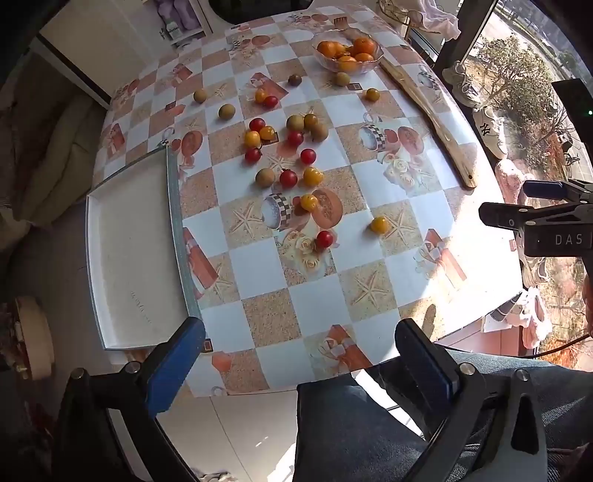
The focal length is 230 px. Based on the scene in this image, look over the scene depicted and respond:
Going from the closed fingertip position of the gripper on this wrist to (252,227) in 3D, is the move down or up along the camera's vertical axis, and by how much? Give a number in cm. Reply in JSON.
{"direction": "up", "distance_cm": 6.8}

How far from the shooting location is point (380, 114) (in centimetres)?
29.8

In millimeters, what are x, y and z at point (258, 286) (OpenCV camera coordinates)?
(-52, 42, 289)

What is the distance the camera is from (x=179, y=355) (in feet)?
0.27

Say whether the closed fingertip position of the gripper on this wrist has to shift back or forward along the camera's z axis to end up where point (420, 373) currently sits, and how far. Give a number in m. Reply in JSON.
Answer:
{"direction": "back", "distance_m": 0.053}

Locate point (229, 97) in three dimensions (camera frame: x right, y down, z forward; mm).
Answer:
(-122, -275, 323)

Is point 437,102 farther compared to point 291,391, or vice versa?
point 291,391

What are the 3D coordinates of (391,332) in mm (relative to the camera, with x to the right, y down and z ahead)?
(120, 102, 267)

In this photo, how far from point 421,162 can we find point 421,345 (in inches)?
11.77

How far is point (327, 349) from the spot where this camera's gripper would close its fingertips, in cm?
17.0

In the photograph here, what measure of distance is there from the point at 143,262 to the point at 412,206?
0.41 metres

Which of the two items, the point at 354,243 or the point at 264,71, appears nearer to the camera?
the point at 354,243

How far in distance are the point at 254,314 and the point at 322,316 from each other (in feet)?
0.29

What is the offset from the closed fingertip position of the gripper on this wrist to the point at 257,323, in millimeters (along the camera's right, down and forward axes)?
(-53, 56, 154)

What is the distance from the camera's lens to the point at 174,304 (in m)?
0.29

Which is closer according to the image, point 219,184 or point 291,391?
point 219,184

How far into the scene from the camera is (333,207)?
0.952 ft

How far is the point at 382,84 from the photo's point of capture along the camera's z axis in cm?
30.4

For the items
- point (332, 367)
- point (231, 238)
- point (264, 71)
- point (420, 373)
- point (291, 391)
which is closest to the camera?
point (420, 373)

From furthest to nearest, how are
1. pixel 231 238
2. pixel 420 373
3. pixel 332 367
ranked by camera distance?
pixel 231 238, pixel 332 367, pixel 420 373

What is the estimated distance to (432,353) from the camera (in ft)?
0.24

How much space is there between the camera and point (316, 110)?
1.005ft

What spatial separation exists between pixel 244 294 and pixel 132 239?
217mm

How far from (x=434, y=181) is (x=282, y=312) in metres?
0.28

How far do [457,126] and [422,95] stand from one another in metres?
0.08

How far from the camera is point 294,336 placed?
0.28 m

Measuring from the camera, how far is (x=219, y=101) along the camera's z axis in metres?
0.32
